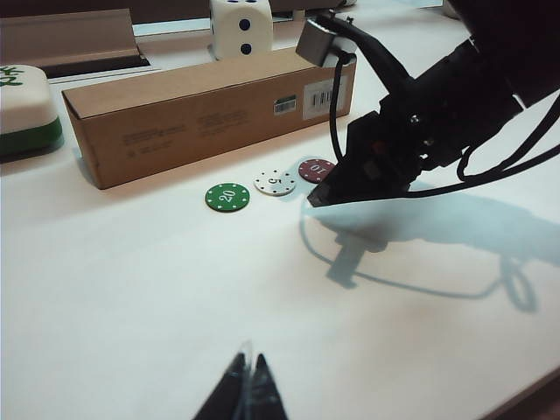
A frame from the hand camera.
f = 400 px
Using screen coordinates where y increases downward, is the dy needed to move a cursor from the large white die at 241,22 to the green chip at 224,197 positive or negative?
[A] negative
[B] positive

[B] positive

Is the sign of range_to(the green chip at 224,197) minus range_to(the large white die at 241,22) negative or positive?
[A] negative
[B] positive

[A] negative

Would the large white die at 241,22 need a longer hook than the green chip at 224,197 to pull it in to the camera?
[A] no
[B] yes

[B] yes

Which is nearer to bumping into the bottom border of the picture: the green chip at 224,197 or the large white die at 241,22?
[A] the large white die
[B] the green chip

[B] the green chip

